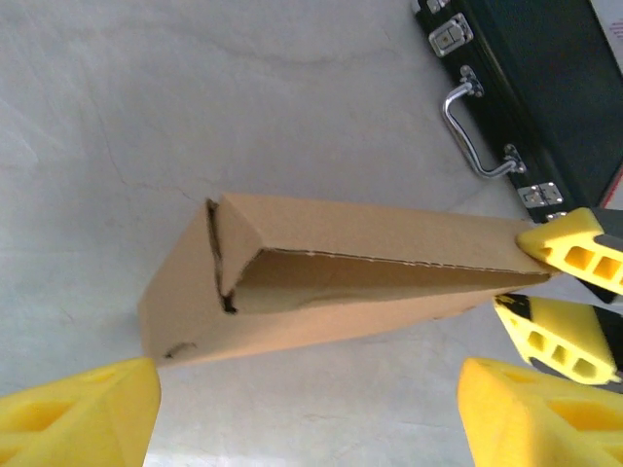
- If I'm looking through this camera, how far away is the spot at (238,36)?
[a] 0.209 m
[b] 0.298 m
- [b]
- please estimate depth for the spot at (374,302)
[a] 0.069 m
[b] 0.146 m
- [b]
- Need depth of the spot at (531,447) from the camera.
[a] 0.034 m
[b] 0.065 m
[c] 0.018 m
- [b]
